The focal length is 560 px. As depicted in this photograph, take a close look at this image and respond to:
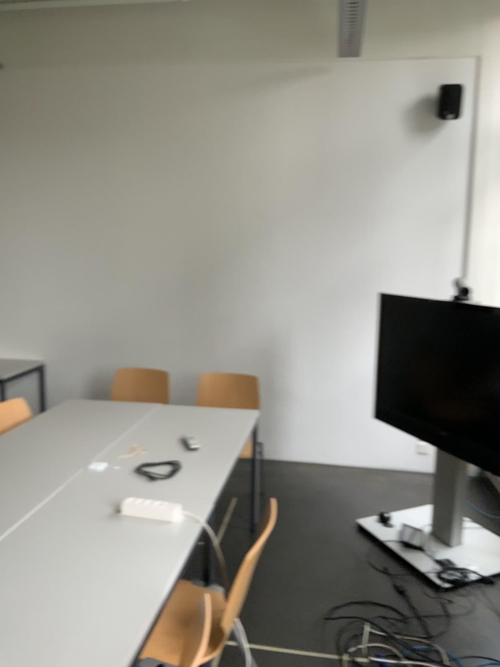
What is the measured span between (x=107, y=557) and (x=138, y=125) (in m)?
3.51

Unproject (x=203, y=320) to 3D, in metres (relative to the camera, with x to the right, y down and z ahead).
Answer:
(-0.36, -0.05, 4.45)

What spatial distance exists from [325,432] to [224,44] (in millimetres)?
3031

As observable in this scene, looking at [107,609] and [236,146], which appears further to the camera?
[236,146]

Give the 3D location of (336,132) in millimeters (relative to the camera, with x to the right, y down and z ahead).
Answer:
(636, -1414, 4105)

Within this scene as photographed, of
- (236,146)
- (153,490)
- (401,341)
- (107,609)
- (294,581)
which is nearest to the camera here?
(107,609)

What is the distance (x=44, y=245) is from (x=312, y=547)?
3.13 meters

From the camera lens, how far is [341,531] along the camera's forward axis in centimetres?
333

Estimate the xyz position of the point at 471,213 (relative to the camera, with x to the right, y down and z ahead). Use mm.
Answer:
(1587, -803, 4004)

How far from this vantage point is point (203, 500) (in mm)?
2053

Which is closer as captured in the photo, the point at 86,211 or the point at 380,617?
the point at 380,617

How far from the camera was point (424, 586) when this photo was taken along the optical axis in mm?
2793

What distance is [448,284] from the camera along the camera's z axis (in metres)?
4.09

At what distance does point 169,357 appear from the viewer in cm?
452

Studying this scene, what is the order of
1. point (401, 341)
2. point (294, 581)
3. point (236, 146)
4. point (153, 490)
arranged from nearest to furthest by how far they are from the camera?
point (153, 490)
point (294, 581)
point (401, 341)
point (236, 146)

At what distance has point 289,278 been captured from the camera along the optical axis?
430 centimetres

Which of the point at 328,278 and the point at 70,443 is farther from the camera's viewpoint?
the point at 328,278

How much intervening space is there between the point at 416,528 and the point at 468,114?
280 cm

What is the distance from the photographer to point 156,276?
447cm

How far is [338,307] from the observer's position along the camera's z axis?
4.27 metres

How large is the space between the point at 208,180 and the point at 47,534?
3.09 metres

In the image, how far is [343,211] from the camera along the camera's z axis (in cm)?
417

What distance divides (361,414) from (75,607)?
3.19 meters
